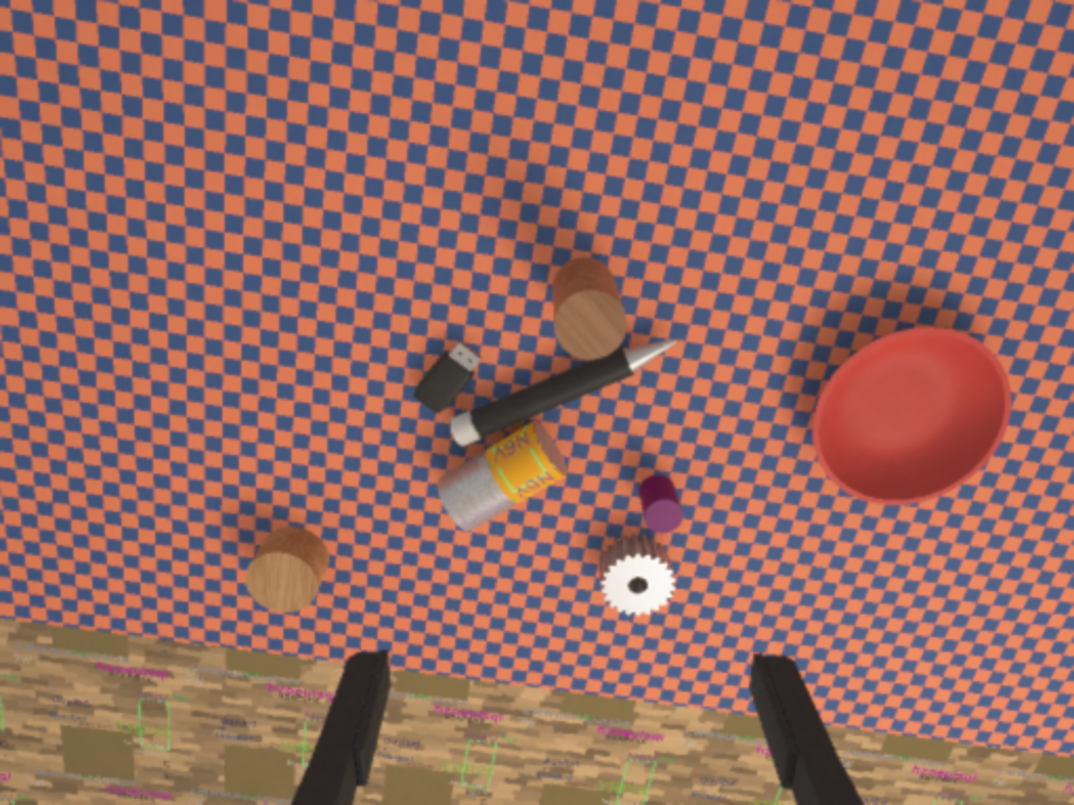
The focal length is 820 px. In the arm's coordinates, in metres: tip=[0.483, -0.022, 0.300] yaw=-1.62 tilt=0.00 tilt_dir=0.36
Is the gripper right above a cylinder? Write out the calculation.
Cylinder: pixel (588, 309)
Spot straight below the gripper: (550, 234)
Gap right in the image ≈ 0.016 m
Gap up in the image ≈ -0.019 m
Image right, in the arm's axes = (cos(yaw), sin(yaw)) = (cos(-1.62), sin(-1.62)) = (-0.049, -0.999)
Image up, in the arm's axes = (-sin(yaw), cos(yaw)) = (0.999, -0.049)
Move = gap right × image right + gap up × image up = 0.016 × (-0.049, -0.999) + (-0.019) × (0.999, -0.049) = (-0.020, -0.015) m
Target = tip + move = (0.483, -0.022) + (-0.020, -0.015) = (0.463, -0.037) m
Distance to move = √((-0.020)² + (-0.015)²) = 0.025 m
Lined up (within 0.02 m)? 0.025 ≥ 0.02, so no
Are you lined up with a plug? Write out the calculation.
Plug: pixel (447, 378)
Spot straight below the gripper: (550, 234)
Gap right in the image ≈ -0.052 m
Gap up in the image ≈ -0.072 m
Image right, in the arm's axes = (cos(yaw), sin(yaw)) = (cos(-1.62), sin(-1.62)) = (-0.049, -0.999)
Image up, in the arm's axes = (-sin(yaw), cos(yaw)) = (0.999, -0.049)
Move = gap right × image right + gap up × image up = -0.052 × (-0.049, -0.999) + (-0.072) × (0.999, -0.049) = (-0.069, 0.055) m
Target = tip + move = (0.483, -0.022) + (-0.069, 0.055) = (0.414, 0.033) m
Distance to move = √((-0.069)² + 0.055²) = 0.088 m
Lined up (within 0.02 m)? 0.088 ≥ 0.02, so no
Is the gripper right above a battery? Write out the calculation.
Battery: pixel (502, 476)
Spot straight below the gripper: (550, 234)
Gap right in the image ≈ -0.023 m
Gap up in the image ≈ -0.116 m
Image right, in the arm's axes = (cos(yaw), sin(yaw)) = (cos(-1.62), sin(-1.62)) = (-0.049, -0.999)
Image up, in the arm's axes = (-sin(yaw), cos(yaw)) = (0.999, -0.049)
Move = gap right × image right + gap up × image up = -0.023 × (-0.049, -0.999) + (-0.116) × (0.999, -0.049) = (-0.115, 0.029) m
Target = tip + move = (0.483, -0.022) + (-0.115, 0.029) = (0.368, 0.007) m
Distance to move = √((-0.115)² + 0.029²) = 0.119 m
Lined up (within 0.02 m)? 0.119 ≥ 0.02, so no
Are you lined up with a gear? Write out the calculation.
Gear: pixel (636, 575)
Spot straight below the gripper: (550, 234)
Gap right in the image ≈ 0.049 m
Gap up in the image ≈ -0.184 m
Image right, in the arm's axes = (cos(yaw), sin(yaw)) = (cos(-1.62), sin(-1.62)) = (-0.049, -0.999)
Image up, in the arm's axes = (-sin(yaw), cos(yaw)) = (0.999, -0.049)
Move = gap right × image right + gap up × image up = 0.049 × (-0.049, -0.999) + (-0.184) × (0.999, -0.049) = (-0.186, -0.040) m
Target = tip + move = (0.483, -0.022) + (-0.186, -0.040) = (0.297, -0.062) m
Distance to move = √((-0.186)² + (-0.040)²) = 0.190 m
Lined up (within 0.02 m)? 0.190 ≥ 0.02, so no
